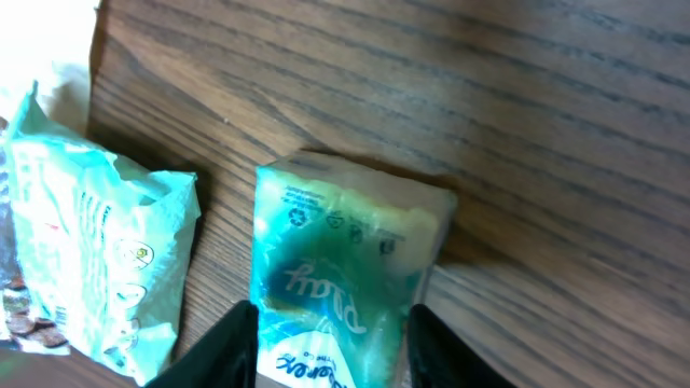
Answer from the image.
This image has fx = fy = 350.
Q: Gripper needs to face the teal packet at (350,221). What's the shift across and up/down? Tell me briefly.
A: 0.2 centimeters right and 2.9 centimeters up, roughly.
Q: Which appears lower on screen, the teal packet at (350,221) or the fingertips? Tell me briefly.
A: The fingertips are lower in the camera image.
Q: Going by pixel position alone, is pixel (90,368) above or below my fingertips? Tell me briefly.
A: In the frame, pixel (90,368) is below the fingertips.
